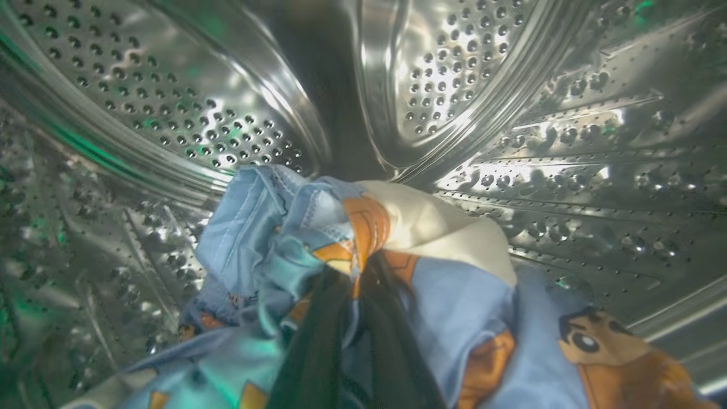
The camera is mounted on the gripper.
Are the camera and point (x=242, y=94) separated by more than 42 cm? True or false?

false

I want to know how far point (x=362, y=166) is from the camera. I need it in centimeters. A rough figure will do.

About 30 cm.

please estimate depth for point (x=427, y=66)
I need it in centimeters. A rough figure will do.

About 26 cm from the camera.

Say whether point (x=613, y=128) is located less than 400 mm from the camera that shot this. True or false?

true

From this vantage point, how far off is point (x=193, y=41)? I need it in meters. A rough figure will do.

Approximately 0.21 m.

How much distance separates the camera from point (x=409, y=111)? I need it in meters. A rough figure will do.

That's 0.28 m.

